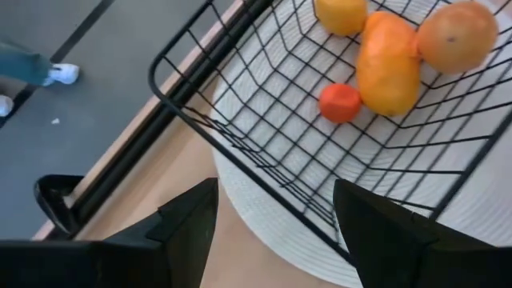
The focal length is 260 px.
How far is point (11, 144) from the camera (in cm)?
135.3
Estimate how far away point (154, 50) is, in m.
1.334
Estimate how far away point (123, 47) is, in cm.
136.8
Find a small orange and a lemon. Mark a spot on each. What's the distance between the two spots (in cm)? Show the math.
Small orange: at (340, 98), depth ≈ 26.3 cm
Lemon: at (340, 13), depth ≈ 27.9 cm
Difference across the image ≈ 9.6 cm
Depth difference = 27.9 - 26.3 = 1.6 cm
Total distance = √(difference across the image² + depth difference²) = √(9.6² + 1.6²) = 9.7 cm
